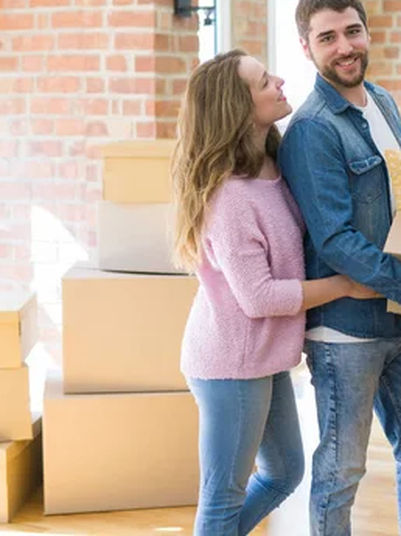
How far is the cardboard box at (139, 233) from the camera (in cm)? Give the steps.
Edge pixels: (96, 237), (173, 237)
Real size ≈ 23.8 cm
Size in the image = 173 - 96 = 77 px
Focal length ≈ 1150 px
Depth = focal length * real size / size in the image = 1150 * 23.8 / 77 = 355.5 cm
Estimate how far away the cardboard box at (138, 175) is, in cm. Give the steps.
Edge pixels: (101, 171), (172, 171)
Real size ≈ 21.5 cm
Size in the image = 172 - 101 = 71 px
Depth = focal length * real size / size in the image = 1150 * 21.5 / 71 = 348.2 cm
